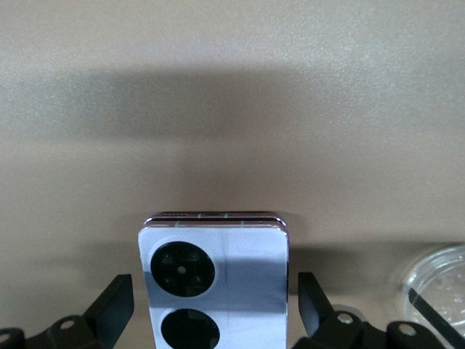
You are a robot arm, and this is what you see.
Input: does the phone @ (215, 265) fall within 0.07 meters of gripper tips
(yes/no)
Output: yes
